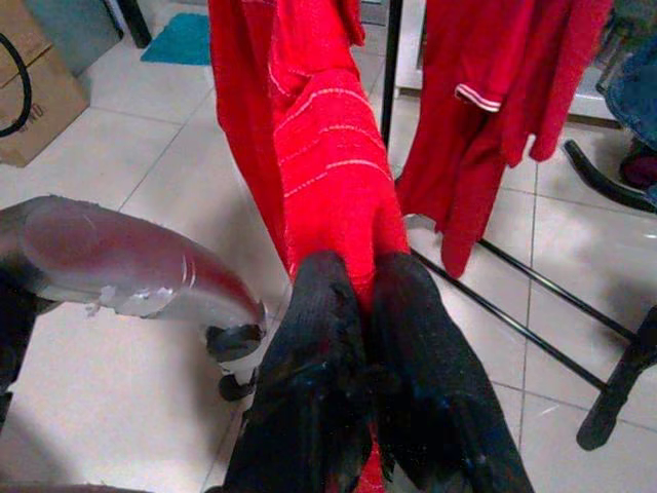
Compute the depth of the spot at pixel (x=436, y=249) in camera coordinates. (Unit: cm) 97.0 centimetres
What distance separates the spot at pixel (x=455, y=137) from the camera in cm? 67.7 centimetres
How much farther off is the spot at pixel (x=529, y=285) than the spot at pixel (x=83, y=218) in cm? 54.1 centimetres
